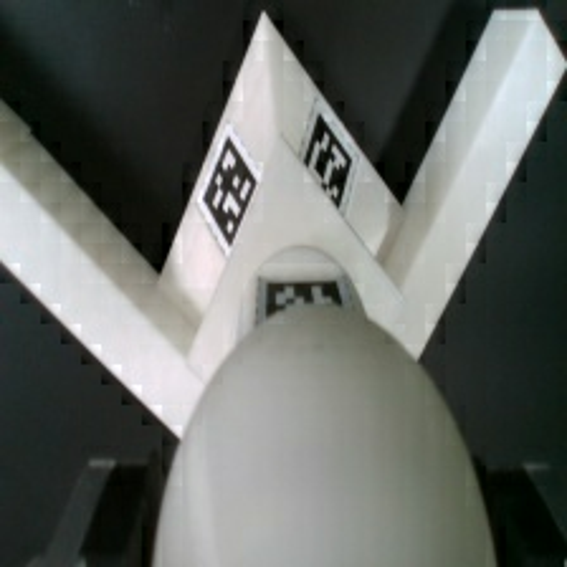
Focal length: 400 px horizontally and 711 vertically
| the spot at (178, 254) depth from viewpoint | 18.7 cm. |
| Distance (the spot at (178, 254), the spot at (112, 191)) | 3.5 cm. |
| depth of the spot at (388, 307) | 14.4 cm. |
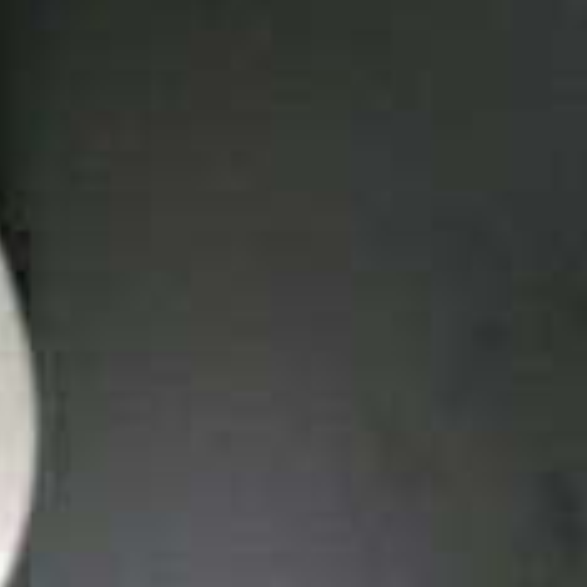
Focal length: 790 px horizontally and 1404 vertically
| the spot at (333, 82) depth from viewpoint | 20.0 cm. |
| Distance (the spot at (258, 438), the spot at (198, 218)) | 3.7 cm. |
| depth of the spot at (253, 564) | 21.9 cm. |
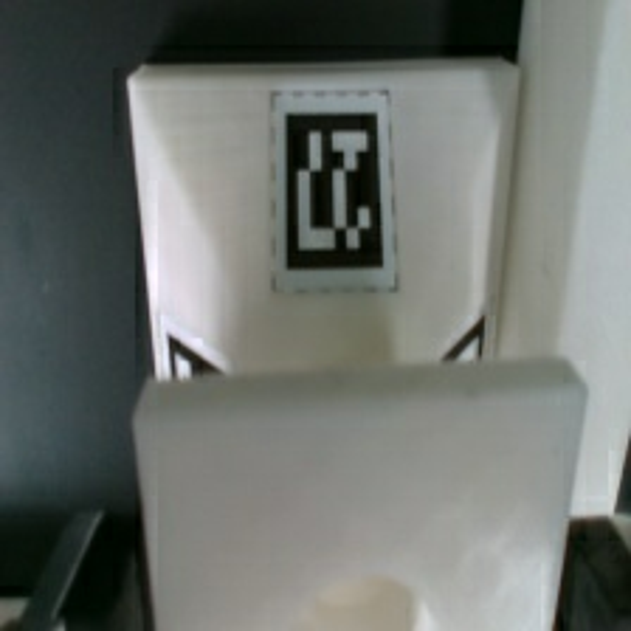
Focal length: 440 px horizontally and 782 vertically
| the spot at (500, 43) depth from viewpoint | 10.6 cm. |
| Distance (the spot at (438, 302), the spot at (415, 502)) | 4.9 cm. |
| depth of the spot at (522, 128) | 10.1 cm. |
